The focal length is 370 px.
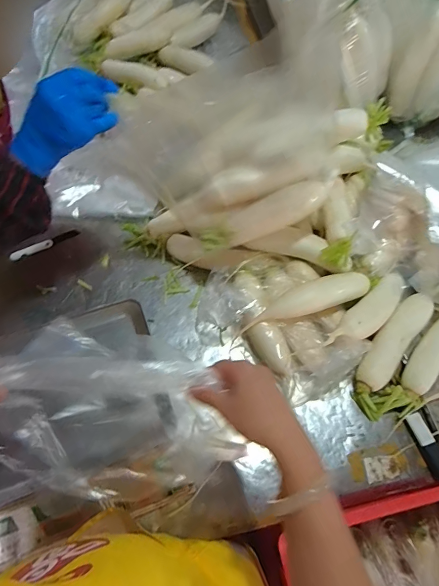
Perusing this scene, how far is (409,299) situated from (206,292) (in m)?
0.40

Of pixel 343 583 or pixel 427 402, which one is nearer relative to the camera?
pixel 343 583

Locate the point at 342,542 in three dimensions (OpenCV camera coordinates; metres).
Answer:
(0.099, 0.201, 0.295)

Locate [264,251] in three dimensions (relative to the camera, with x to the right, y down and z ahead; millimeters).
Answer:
(91, -84, 744)

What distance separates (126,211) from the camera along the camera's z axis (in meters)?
0.84

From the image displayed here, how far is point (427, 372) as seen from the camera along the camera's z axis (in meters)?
0.65

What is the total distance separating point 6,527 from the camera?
0.52 m

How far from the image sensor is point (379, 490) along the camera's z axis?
613 millimetres

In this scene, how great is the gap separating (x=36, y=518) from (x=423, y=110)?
1.17m

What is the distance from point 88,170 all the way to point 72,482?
28.66 inches

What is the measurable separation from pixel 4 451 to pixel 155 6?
52.52 inches

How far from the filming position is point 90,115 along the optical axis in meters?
0.52

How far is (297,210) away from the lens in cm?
62.1

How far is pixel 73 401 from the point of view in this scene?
1.450 feet

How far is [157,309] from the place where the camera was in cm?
74.7

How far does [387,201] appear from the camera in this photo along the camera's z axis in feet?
2.32

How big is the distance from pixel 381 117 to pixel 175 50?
0.70m

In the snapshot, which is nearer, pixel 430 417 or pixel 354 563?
pixel 354 563

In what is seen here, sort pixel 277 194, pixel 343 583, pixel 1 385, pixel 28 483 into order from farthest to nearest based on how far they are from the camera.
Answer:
pixel 277 194, pixel 28 483, pixel 1 385, pixel 343 583

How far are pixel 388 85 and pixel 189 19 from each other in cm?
65.7

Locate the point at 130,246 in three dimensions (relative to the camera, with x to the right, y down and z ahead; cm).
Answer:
(-20.0, -10.4, 82.0)

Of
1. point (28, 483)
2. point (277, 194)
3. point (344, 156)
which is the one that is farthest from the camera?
point (344, 156)

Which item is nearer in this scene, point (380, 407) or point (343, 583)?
point (343, 583)
